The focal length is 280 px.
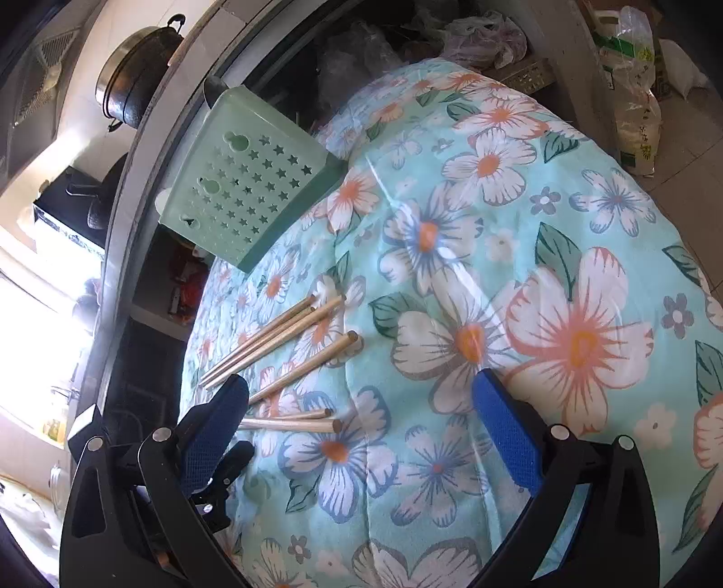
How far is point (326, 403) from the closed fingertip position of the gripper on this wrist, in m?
0.029

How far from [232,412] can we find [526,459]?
10.3 centimetres

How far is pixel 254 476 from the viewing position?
15.6 centimetres

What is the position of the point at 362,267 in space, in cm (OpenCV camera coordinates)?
(0.3, -2.0, 17.2)

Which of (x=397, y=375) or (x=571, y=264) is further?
(x=397, y=375)

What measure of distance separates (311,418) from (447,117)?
241 millimetres

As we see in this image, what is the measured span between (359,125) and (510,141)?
201 mm

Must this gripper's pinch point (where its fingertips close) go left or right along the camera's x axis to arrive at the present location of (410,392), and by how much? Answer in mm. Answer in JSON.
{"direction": "right", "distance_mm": 22}

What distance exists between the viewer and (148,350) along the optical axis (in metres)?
1.187

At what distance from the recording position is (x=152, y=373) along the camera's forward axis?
1.157m

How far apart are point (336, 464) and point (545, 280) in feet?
0.428

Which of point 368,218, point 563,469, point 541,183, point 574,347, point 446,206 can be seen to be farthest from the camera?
point 368,218

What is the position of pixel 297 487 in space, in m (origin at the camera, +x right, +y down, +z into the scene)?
(-0.035, 0.108, 0.130)

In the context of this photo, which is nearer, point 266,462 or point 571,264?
point 571,264

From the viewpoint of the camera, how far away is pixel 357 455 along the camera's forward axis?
0.389ft

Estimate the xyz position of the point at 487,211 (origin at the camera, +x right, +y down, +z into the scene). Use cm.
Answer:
(6.7, -4.6, 12.9)

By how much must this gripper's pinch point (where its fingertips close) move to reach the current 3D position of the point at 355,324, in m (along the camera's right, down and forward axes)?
(-0.002, -0.022, 0.025)

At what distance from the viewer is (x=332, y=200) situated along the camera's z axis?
23.0 cm

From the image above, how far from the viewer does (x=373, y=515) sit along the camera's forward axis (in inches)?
3.72

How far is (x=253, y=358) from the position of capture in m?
0.220

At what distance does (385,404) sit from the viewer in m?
0.122

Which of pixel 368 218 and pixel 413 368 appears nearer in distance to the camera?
pixel 413 368

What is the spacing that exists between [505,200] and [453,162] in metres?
0.056

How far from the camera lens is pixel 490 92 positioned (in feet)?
0.550

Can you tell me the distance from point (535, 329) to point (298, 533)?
0.157 meters

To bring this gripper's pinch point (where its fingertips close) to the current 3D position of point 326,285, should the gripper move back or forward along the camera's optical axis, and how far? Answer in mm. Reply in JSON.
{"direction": "forward", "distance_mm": 56}

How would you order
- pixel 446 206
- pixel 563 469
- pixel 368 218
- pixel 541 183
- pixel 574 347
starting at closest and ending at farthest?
pixel 563 469 → pixel 574 347 → pixel 541 183 → pixel 446 206 → pixel 368 218
